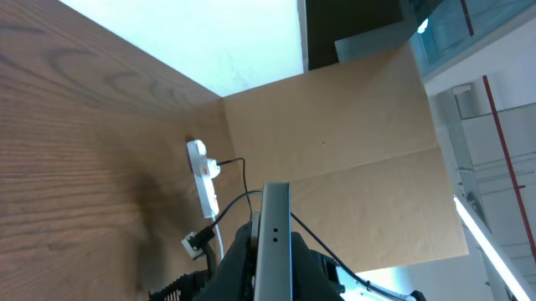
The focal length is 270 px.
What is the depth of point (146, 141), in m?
0.546
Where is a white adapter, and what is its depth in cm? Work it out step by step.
Location: (205, 168)
Edge pixels: (195, 180), (217, 175)
Span in pixels = √((217 − 195)² + (180 − 175)²) = 23 px
Physical span ≈ 6.0 cm
Distance from the camera = focal length × physical span / span in pixels = 270 × 6.0 / 23 = 70.4 cm
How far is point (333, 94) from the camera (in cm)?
108.7
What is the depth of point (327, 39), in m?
1.046
